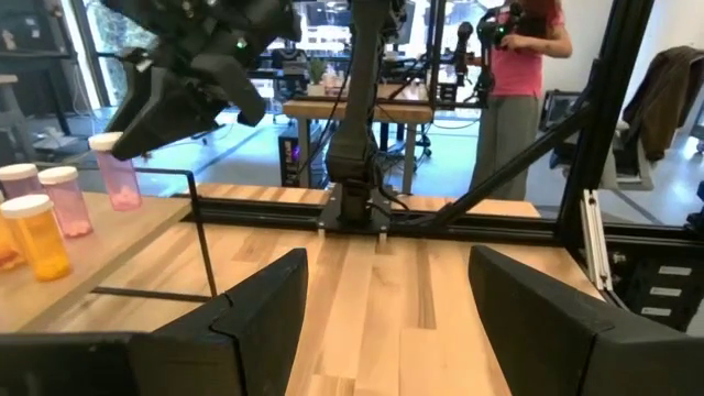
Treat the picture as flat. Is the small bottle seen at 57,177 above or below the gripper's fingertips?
above

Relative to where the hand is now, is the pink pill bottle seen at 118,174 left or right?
left

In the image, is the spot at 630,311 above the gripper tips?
no

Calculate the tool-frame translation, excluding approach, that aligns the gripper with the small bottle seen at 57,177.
left by 26.6 centimeters / down by 2.8 centimeters

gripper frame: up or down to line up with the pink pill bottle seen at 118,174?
down

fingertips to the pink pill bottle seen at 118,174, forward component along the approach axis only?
approx. 20.8 centimeters

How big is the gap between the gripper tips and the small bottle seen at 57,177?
approx. 33.0 centimeters

